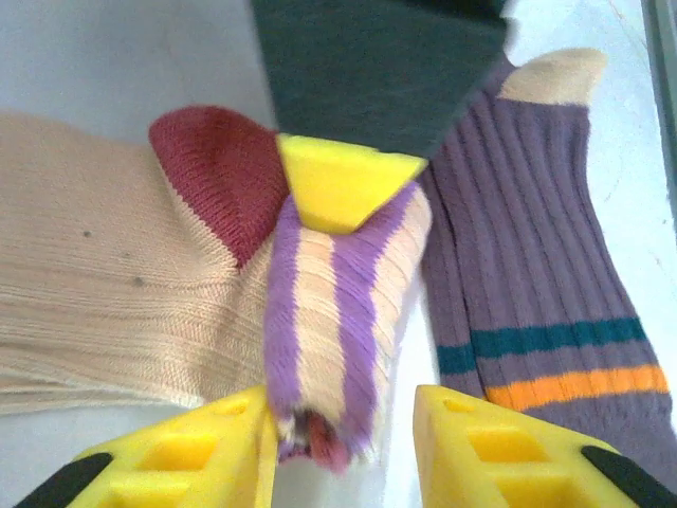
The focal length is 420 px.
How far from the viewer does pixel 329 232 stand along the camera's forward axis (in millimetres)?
122

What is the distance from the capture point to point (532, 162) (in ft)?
0.60

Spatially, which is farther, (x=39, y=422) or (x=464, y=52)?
(x=39, y=422)

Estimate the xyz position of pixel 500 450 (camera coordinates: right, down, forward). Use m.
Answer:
(0.028, 0.034, 0.072)

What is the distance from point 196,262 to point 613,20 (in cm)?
32.3

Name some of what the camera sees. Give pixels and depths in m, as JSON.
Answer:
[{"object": "cream pink-striped red-toed fabric sock", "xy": [117, 287], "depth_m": 0.116}, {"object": "purple ribbed fabric sock", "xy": [529, 255], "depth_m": 0.166}]

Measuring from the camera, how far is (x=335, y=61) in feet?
0.25

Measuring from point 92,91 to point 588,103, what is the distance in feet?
0.66

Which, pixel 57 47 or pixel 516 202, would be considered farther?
pixel 516 202

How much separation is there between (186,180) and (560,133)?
0.527ft

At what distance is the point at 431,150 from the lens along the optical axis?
96mm

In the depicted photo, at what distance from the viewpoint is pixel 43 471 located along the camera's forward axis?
0.10 metres

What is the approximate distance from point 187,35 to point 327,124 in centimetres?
10.6

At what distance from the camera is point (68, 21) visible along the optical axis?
5.75 inches

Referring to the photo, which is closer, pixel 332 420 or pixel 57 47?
pixel 332 420

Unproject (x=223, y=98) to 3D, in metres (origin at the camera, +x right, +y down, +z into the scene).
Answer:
(-0.043, -0.058, 0.155)

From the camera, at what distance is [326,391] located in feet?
0.29

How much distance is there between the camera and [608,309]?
0.17 m
